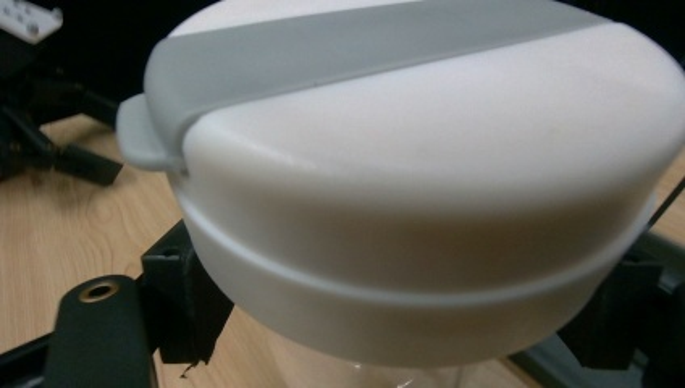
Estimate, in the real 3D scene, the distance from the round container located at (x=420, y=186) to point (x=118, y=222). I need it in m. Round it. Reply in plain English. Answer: As the crow flies, the round container located at (x=420, y=186) to point (x=118, y=222) is 0.28 metres.
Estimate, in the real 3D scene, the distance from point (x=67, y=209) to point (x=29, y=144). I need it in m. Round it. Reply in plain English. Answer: As the crow flies, point (x=67, y=209) to point (x=29, y=144) is 0.05 metres.
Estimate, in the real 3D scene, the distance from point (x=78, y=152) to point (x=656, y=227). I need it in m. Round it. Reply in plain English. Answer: As the crow flies, point (x=78, y=152) to point (x=656, y=227) is 0.42 metres.
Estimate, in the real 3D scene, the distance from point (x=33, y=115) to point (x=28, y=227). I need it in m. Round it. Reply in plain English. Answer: As the crow flies, point (x=33, y=115) to point (x=28, y=227) is 0.11 metres.
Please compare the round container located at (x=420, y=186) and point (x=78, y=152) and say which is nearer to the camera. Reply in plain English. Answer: Between the round container located at (x=420, y=186) and point (x=78, y=152), the lens is nearest to the round container located at (x=420, y=186).
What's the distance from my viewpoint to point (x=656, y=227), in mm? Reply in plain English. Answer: Looking through the camera, point (x=656, y=227) is about 244 millimetres away.
